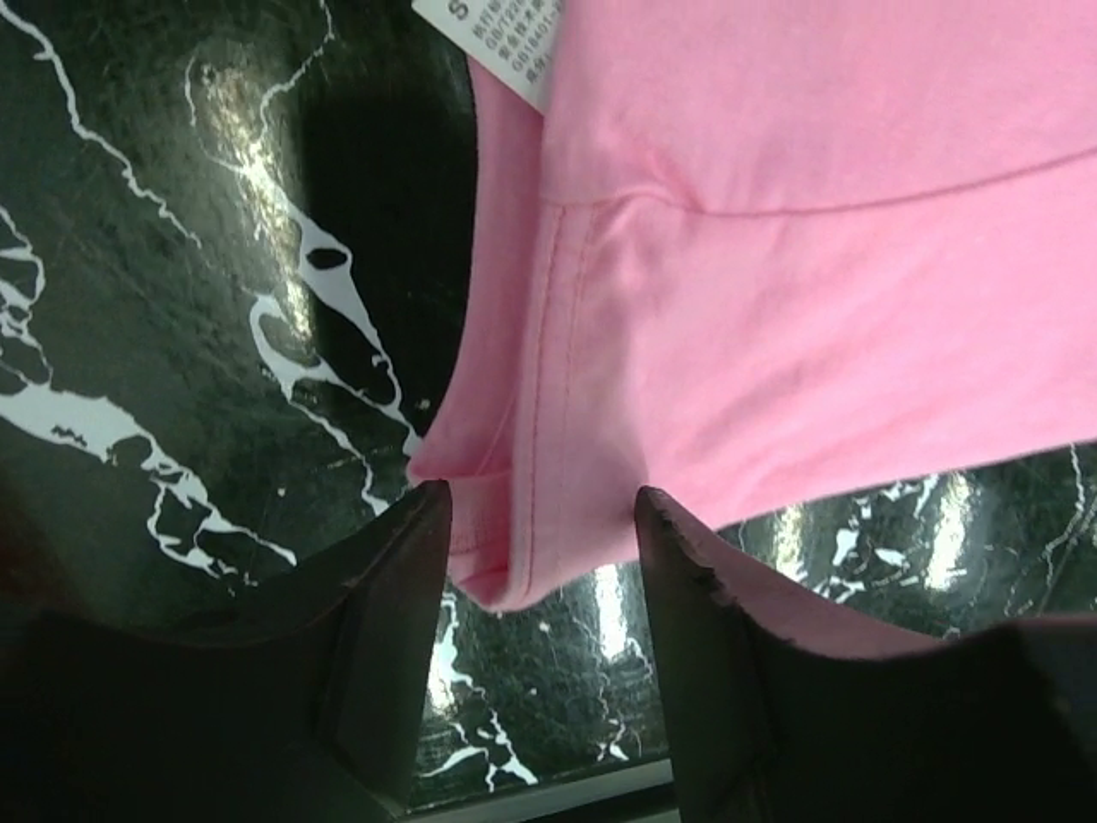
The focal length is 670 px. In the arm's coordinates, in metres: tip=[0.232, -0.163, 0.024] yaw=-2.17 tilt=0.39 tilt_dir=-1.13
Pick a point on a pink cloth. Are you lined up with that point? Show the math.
Pink cloth: pixel (785, 252)
Spot straight below the gripper: (542, 504)
Offset right in the picture ≈ 0.051 m
Offset up in the picture ≈ 0.053 m
Picture right, in the arm's axes = (cos(yaw), sin(yaw)) = (cos(-2.17), sin(-2.17)) = (-0.564, -0.826)
Picture up, in the arm's axes = (-sin(yaw), cos(yaw)) = (0.826, -0.564)
Move = offset right × picture right + offset up × picture up = 0.051 × (-0.564, -0.826) + 0.053 × (0.826, -0.564) = (0.015, -0.072) m
Target = tip + move = (0.232, -0.163) + (0.015, -0.072) = (0.247, -0.235) m
Length of the move = √(0.015² + (-0.072)²) = 0.074 m
Lined up (within 0.02 m)? 0.074 ≥ 0.02, so no
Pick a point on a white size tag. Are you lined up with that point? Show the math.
White size tag: pixel (508, 35)
Spot straight below the gripper: (542, 504)
Offset right in the picture ≈ -0.005 m
Offset up in the picture ≈ 0.091 m
Picture right, in the arm's axes = (cos(yaw), sin(yaw)) = (cos(-2.17), sin(-2.17)) = (-0.564, -0.826)
Picture up, in the arm's axes = (-sin(yaw), cos(yaw)) = (0.826, -0.564)
Move = offset right × picture right + offset up × picture up = -0.005 × (-0.564, -0.826) + 0.091 × (0.826, -0.564) = (0.078, -0.047) m
Target = tip + move = (0.232, -0.163) + (0.078, -0.047) = (0.310, -0.210) m
Length of the move = √(0.078² + (-0.047)²) = 0.091 m
Lined up (within 0.02 m)? 0.091 ≥ 0.02, so no
